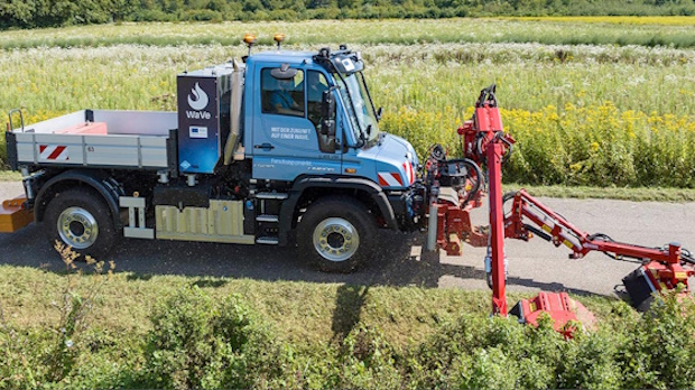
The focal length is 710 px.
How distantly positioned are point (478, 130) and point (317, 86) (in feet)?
7.06

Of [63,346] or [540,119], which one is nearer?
[63,346]

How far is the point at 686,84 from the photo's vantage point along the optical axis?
65.5ft

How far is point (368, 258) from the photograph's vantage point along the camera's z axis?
31.8ft

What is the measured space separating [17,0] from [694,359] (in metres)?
71.9

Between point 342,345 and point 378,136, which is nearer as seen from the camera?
point 342,345

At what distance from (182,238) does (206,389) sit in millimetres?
3863

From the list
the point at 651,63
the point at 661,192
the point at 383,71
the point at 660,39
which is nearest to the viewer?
the point at 661,192

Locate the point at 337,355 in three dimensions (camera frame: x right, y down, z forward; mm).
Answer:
(-108, 1823, 8102)

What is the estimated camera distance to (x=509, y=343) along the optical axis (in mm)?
6641

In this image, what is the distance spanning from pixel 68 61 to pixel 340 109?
916 inches

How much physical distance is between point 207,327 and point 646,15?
206ft

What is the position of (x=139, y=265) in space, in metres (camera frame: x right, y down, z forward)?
(-2.96, 1.00, 10.17)

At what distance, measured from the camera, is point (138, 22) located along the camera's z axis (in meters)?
72.0

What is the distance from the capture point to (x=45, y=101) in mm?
18922

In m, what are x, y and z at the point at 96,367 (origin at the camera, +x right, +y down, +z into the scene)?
(-2.64, 1.82, 7.54)

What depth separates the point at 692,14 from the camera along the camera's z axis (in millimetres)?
60156

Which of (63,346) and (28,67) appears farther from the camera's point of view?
(28,67)

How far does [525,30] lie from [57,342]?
1573 inches

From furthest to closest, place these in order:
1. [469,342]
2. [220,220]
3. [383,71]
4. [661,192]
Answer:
[383,71], [661,192], [220,220], [469,342]

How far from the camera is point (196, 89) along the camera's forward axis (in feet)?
31.1

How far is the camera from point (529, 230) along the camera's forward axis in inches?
374

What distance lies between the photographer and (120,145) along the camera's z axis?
973 centimetres
